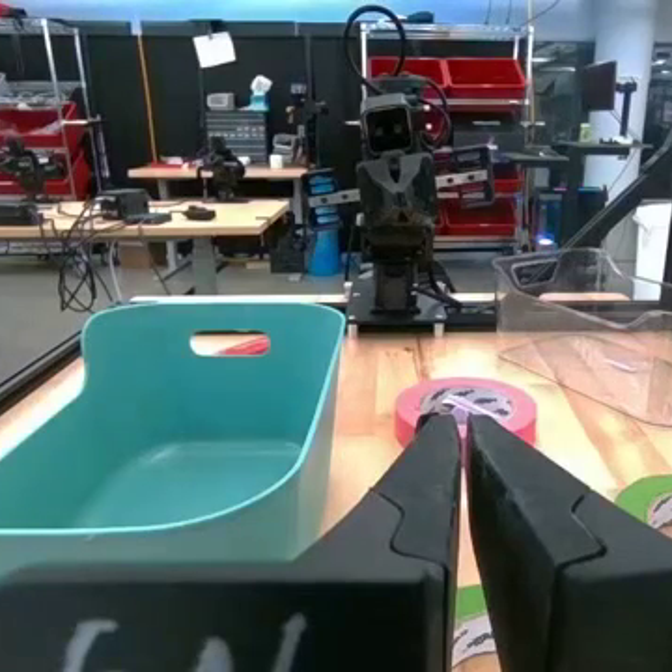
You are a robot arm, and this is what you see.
(1) What is the projected distance from the fingertips to the green tape roll seen at <659, 491> along the approach direction in cm? Just the number.
Solution: 23.7
(2) quick check: the green tape roll seen at <659, 491> left or right of the tool tip
Solution: right
(3) Would moving the gripper 42 cm in its pointing direction leave it still before the teal bin seen at <170, 473>? Return a boolean.
Solution: false
(4) Across and up/down, how far is the teal bin seen at <170, 473> from where the TCP is pointing in cm? Just the number. Positive means left and down.
Solution: 18.8, 18.7
(5) In the camera on the hand, the green tape roll seen at <659, 491> is how much up or down from the gripper center line in cm? Just the number. Use signs: + is down.
Solution: 16.9
